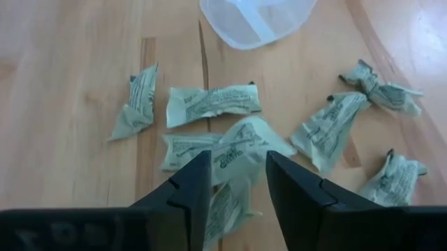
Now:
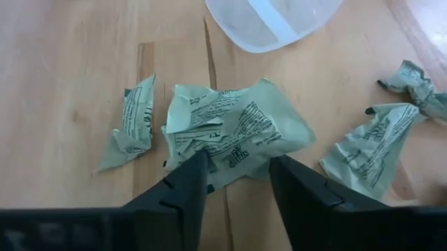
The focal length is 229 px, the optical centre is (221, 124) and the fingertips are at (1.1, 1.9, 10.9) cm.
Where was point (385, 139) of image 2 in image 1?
[338, 118]
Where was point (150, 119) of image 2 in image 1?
[152, 100]
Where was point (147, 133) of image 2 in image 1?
[150, 111]
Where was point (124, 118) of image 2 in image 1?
[131, 98]
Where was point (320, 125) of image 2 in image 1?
[291, 109]
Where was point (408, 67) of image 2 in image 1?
[360, 65]
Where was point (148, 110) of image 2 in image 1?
[151, 92]
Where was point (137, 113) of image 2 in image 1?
[142, 95]
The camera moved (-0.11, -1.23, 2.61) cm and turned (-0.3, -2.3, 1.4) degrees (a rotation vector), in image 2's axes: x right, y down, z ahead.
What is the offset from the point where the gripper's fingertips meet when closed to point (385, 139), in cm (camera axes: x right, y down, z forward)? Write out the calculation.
Match in image 1: (338, 118)
Lens distortion: small
With the camera's turn undone = (338, 118) rotated by (0.3, 2.3, -1.4) degrees = (350, 114)
Shift in x = 350 - 385 = -35 px
Pixels from centre = 350 - 221 = 129 px
Depth = (focal length * move right - pixels from centre * move ahead) / shift = (229 * (-0.11) - 129 * 2.61) / (-35) = (-25.19 - 336.69) / (-35) = -361.88 / (-35) = 10.3 cm
Right of the camera = (x - centre x) * depth / focal length = (385 - 221) * 10.3 / 229 = 7.4 cm
Down from the camera = (y - centre y) * depth / focal length = (139 - 124) * 10.3 / 229 = 0.7 cm
From the fingertips = (right, down, depth) - fingertips = (7.4, 0.7, 10.3) - (1.1, 1.9, 10.9) = (6.3, -1.2, -0.6) cm
Between the fingers? no
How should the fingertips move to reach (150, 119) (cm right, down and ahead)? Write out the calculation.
Match in image 1: (152, 100)
Lens distortion: small, but the point shifts too little to triangulate reliably
Estimated depth ≈ 11.4 cm
Right of the camera = (x - centre x) * depth / focal length = (150 - 221) * 11.4 / 229 = -3.5 cm
Down from the camera = (y - centre y) * depth / focal length = (119 - 124) * 11.4 / 229 = -0.2 cm
From the fingertips = (right, down, depth) - fingertips = (-3.5, -0.2, 11.4) - (1.1, 1.9, 10.9) = (-4.6, -2.1, 0.5) cm
Between the fingers? maybe
